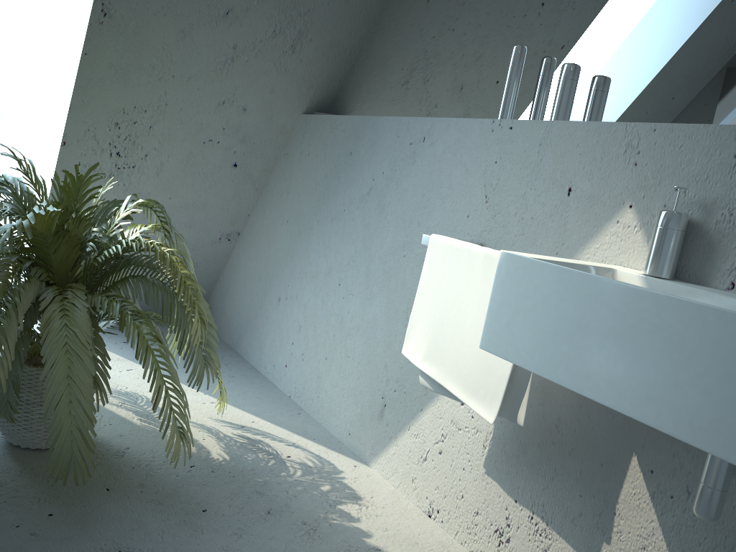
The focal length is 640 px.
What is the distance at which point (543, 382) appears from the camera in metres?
1.65

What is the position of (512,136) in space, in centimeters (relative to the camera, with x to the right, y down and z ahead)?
(41, -40, 181)

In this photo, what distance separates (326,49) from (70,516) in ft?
6.48

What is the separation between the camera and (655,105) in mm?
1578

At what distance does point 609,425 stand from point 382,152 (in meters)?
1.28

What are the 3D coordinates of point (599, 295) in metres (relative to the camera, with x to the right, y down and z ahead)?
(0.39, 0.03, 1.07)

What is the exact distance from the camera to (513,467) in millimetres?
1712

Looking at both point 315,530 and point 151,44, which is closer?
point 315,530

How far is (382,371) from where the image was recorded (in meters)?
2.24

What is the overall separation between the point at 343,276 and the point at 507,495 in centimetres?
108

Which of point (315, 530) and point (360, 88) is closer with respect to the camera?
point (315, 530)

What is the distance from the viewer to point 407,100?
243cm

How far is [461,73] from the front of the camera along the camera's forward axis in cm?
219

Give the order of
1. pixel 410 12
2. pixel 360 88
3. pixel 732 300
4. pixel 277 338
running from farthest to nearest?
1. pixel 277 338
2. pixel 360 88
3. pixel 410 12
4. pixel 732 300

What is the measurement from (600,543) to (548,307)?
2.24 feet

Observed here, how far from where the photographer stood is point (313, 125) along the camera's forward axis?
2794 millimetres

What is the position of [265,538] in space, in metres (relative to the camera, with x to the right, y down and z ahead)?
(-0.27, 0.70, 1.70)

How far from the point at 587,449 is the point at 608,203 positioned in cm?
59

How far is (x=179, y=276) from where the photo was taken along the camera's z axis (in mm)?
1800

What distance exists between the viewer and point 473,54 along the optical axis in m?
2.15

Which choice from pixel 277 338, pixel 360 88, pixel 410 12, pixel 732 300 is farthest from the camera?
pixel 277 338

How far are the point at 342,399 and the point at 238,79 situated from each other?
4.54ft
